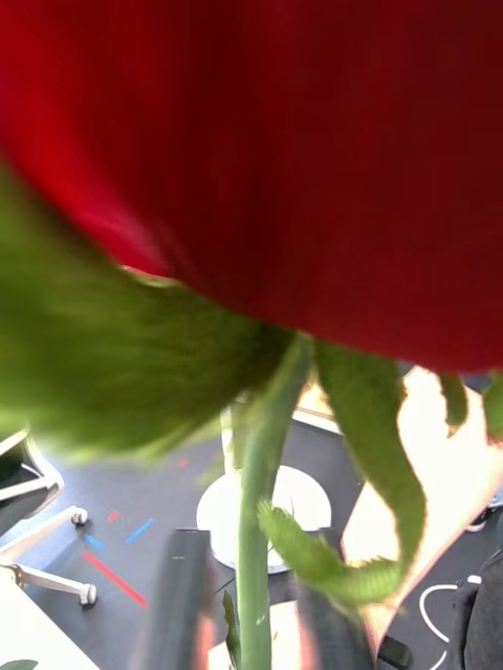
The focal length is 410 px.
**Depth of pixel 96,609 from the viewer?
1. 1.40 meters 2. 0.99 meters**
1

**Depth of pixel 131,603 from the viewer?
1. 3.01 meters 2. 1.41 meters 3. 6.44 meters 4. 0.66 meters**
2

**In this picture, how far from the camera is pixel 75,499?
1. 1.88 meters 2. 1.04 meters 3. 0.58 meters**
1

